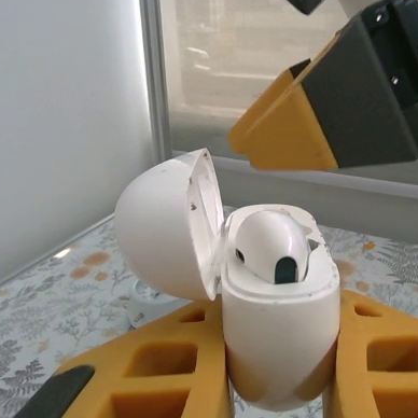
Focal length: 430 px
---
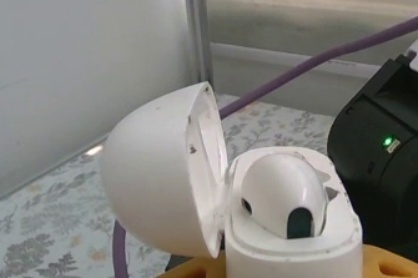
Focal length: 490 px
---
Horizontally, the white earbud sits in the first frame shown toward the right.
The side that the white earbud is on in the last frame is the right.
